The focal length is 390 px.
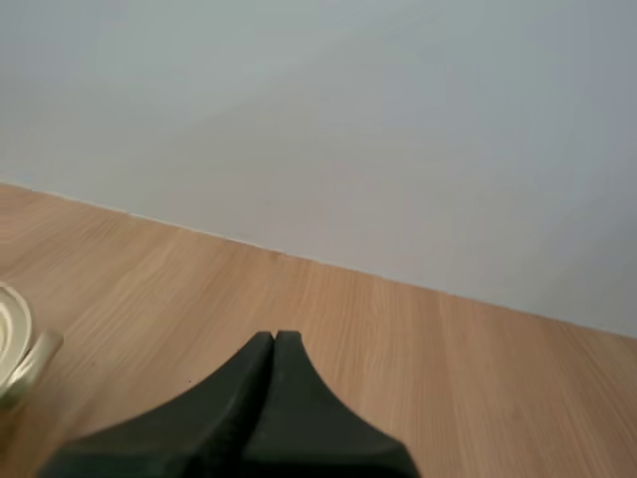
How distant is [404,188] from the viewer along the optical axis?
1.441 feet

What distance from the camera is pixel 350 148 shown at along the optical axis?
42.6 centimetres

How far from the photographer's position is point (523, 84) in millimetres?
370

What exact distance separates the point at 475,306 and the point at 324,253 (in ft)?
0.656

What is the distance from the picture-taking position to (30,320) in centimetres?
24.7

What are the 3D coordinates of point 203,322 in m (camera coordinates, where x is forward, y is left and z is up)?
(0.376, 0.114, -0.077)

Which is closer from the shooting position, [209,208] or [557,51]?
[557,51]

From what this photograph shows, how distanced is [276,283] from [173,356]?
147 mm

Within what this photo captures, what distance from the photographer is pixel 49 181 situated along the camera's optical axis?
51.6cm

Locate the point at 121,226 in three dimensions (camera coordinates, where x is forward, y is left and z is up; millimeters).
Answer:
(490, 254, 21)

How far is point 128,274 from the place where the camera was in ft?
1.360

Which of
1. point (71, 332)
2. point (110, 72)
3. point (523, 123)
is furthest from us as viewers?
point (110, 72)

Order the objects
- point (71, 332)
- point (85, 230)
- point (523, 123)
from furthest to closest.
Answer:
point (85, 230) > point (523, 123) > point (71, 332)

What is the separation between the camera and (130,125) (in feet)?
1.493

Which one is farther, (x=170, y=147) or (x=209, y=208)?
(x=209, y=208)

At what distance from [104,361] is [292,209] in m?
0.256

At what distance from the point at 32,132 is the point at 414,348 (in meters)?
0.529

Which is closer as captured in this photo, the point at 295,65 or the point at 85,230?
the point at 295,65

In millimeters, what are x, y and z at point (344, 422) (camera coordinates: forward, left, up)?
(65, -4, -30)

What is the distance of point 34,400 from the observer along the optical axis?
0.914 feet

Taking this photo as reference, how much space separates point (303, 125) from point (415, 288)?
24.2 cm

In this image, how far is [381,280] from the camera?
1.615 ft

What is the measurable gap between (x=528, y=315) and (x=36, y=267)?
570 millimetres
